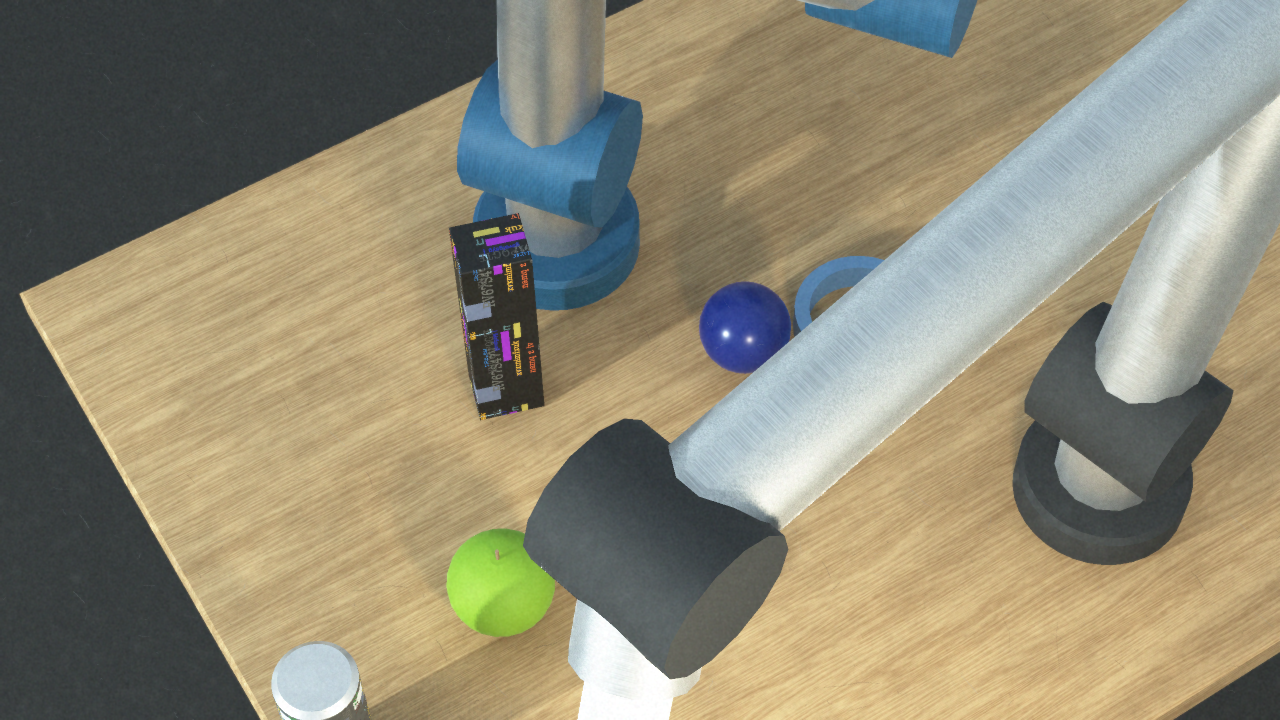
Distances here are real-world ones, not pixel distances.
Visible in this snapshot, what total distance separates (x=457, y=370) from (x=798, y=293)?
10.13 inches

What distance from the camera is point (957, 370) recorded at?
3.688 feet

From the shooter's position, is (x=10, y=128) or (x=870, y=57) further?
(x=10, y=128)

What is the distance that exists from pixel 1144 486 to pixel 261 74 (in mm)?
1815

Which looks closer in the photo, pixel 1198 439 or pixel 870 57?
pixel 1198 439

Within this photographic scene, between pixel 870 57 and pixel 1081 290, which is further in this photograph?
pixel 870 57

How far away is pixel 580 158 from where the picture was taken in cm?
150.5

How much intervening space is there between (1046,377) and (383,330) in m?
0.499

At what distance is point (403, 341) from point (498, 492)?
0.491 ft

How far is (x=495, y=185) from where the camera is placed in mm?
1543

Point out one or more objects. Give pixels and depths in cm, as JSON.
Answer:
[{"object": "box", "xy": [498, 315], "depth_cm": 147.3}]

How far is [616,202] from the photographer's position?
1.579 metres

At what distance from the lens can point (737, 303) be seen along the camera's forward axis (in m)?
1.550

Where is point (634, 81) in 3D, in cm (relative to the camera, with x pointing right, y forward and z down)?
(-0.4, 175.2, -22.4)

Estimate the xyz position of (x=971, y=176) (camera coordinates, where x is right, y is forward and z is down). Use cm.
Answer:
(25.8, 169.5, -14.3)

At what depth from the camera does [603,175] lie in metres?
1.522

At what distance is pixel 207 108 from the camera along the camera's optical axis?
2.910 meters

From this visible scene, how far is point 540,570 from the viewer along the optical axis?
144.3 cm
